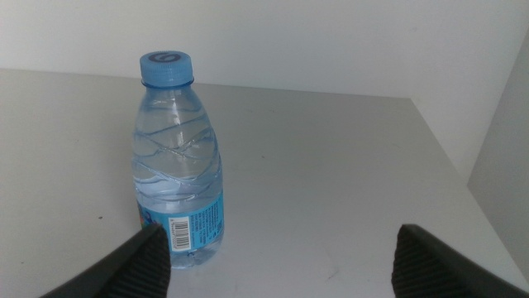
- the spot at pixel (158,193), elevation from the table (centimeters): 8.0
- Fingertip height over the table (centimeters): 14.8
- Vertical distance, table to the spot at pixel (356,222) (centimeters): 0.0
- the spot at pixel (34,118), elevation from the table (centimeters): 0.0
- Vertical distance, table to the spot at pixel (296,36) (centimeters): 9.7
